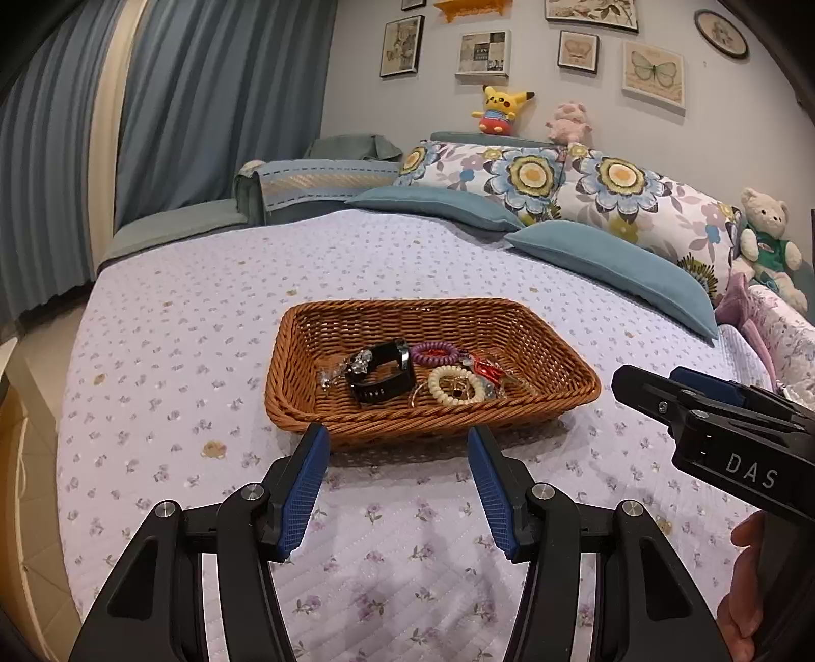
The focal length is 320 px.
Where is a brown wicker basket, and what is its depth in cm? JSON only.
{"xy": [318, 334], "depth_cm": 34.7}
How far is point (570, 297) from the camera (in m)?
0.600
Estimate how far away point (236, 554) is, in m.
0.052
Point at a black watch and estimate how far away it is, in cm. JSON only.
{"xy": [369, 359], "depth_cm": 29.3}
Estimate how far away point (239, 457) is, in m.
0.220
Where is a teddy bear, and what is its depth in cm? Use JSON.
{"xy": [570, 127], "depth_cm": 87.2}
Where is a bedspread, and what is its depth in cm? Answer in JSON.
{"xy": [397, 571], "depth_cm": 16.2}
